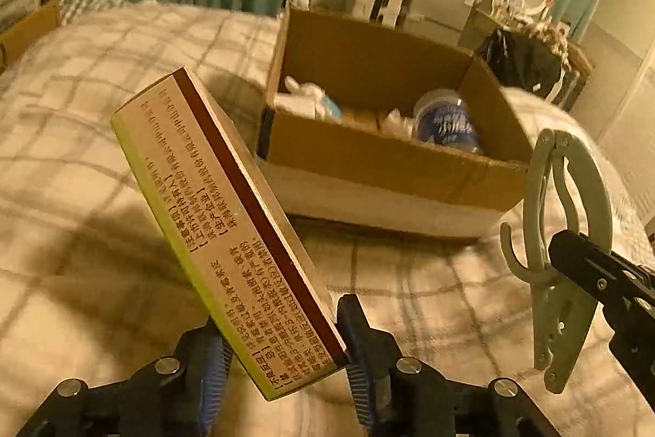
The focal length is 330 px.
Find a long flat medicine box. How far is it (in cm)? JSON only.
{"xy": [212, 200], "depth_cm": 9.0}
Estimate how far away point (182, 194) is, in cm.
9.0
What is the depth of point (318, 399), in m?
0.157
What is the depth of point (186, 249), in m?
0.090
